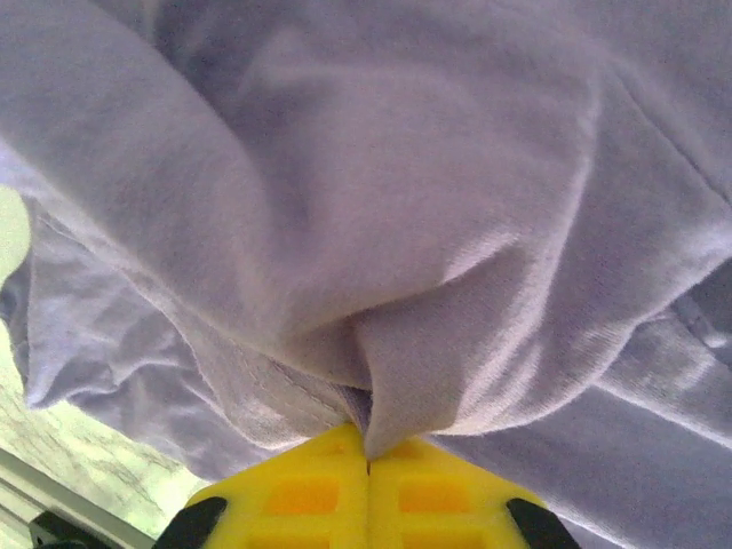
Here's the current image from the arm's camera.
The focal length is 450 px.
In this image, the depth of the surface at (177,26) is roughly 11.2 cm.
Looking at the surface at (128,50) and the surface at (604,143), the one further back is the surface at (128,50).
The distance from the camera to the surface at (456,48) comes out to 8.6 cm.
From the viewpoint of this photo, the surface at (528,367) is 9.0 cm away.
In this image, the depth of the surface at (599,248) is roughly 8.4 cm.
